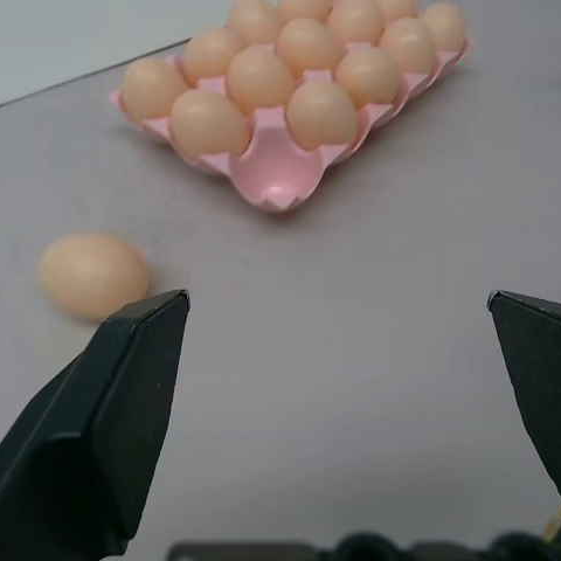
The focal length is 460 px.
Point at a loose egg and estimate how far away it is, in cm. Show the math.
Pixel: (95, 275)
Edge pixels: (48, 297), (138, 248)
Size in the image = √((138 - 48)² + (297 - 248)²) = 102 px
Actual size ≈ 4.3 cm
Distance = focal length × actual size / size in the image = 460 × 4.3 / 102 = 19.4 cm
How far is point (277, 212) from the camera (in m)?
0.257
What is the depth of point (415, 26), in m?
0.287
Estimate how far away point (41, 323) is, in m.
0.207
